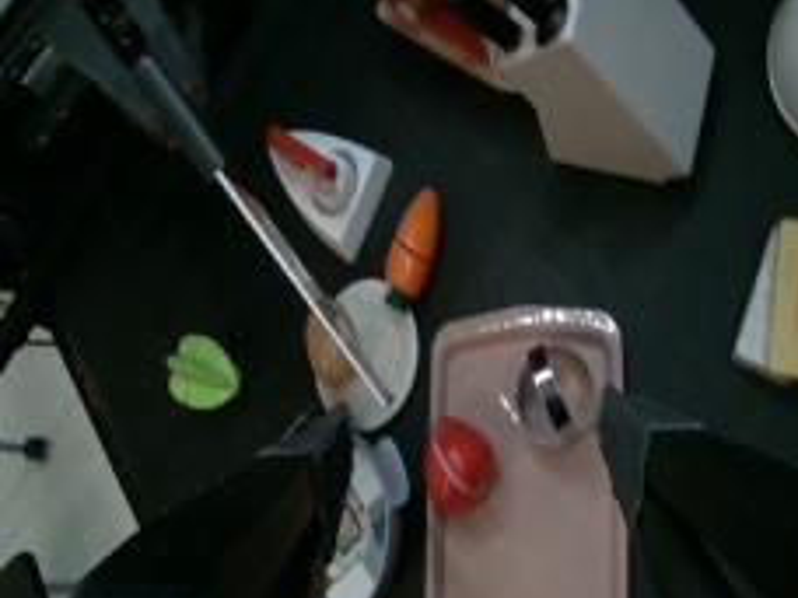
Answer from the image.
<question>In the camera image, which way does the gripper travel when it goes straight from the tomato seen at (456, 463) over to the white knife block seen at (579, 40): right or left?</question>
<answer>right</answer>
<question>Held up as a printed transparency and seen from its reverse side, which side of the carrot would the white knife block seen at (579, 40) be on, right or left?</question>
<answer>left</answer>
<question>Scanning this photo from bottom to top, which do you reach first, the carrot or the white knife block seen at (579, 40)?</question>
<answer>the carrot</answer>
